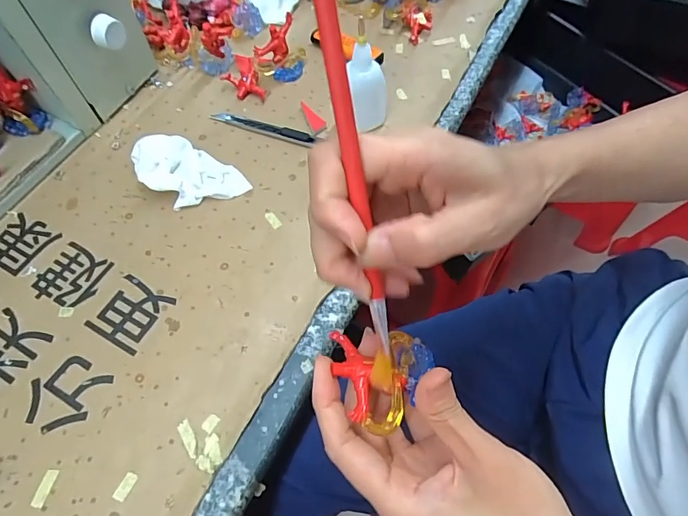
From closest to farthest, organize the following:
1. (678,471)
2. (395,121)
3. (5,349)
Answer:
(678,471), (5,349), (395,121)

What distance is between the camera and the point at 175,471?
276 millimetres

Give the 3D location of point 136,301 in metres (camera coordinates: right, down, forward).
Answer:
(-0.158, 0.034, 0.330)

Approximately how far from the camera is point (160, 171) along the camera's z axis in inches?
14.45

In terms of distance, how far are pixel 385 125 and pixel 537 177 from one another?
9.05 inches

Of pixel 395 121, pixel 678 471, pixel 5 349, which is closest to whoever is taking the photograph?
pixel 678 471

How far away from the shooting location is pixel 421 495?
0.602ft

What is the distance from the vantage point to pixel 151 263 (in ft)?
1.134

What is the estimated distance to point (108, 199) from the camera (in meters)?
0.377

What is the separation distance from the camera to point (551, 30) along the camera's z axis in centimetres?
78.2

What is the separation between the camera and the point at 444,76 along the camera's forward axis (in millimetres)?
440

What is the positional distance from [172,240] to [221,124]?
0.132 metres

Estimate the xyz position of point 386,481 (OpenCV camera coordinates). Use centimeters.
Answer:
(1.9, 9.8, 19.0)

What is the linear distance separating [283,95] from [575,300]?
351 millimetres

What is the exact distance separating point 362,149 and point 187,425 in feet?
0.732

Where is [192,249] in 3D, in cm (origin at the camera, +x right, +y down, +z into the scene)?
(-12.3, -0.7, 35.1)

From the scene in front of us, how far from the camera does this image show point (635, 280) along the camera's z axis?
391 millimetres

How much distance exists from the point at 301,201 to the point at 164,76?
0.749 feet

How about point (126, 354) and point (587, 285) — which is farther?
point (587, 285)

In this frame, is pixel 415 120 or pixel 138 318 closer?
pixel 138 318

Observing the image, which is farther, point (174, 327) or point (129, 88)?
point (129, 88)

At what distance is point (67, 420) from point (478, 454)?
10.41 inches

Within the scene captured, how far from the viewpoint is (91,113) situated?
40.5 centimetres
